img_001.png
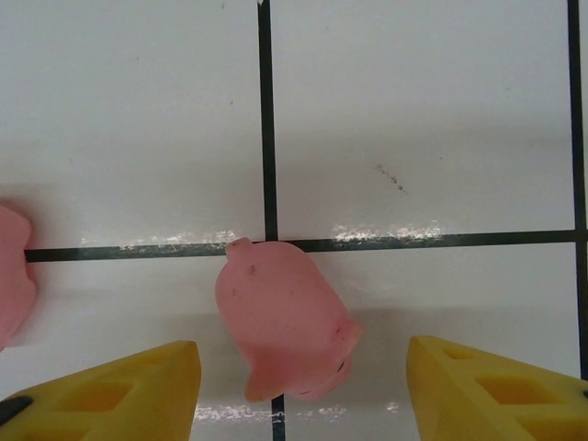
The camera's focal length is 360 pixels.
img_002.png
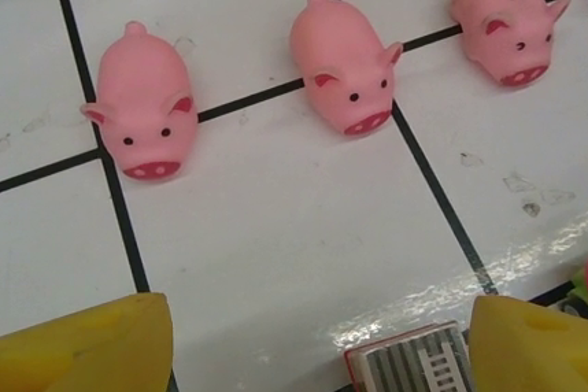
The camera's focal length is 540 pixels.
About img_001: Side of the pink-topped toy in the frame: left.
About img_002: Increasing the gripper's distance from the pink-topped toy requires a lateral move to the right.
